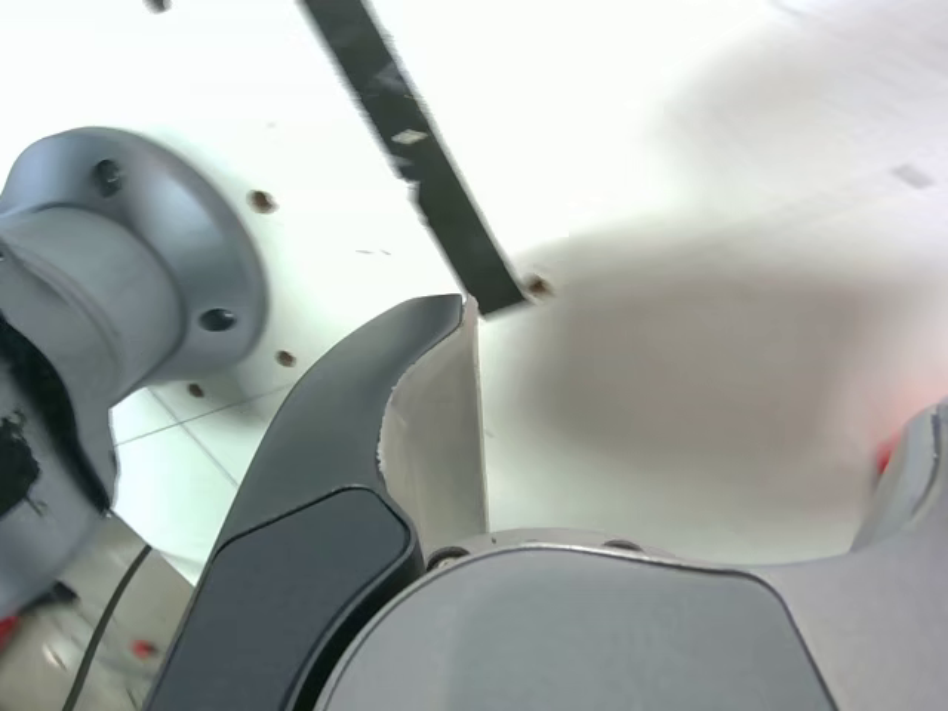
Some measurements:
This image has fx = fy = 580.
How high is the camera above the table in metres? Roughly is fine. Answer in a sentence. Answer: It's 0.18 metres up.
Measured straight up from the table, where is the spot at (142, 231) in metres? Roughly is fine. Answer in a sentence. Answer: It's 0.02 metres up.
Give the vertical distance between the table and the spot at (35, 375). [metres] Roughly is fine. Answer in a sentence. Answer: Its height is 0.08 metres.
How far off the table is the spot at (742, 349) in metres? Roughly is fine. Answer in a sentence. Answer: Its height is 0.00 metres.
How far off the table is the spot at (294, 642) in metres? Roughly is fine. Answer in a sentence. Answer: Its height is 0.16 metres.
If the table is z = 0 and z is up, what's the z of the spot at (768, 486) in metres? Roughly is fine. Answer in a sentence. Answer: Its height is 0.00 metres.
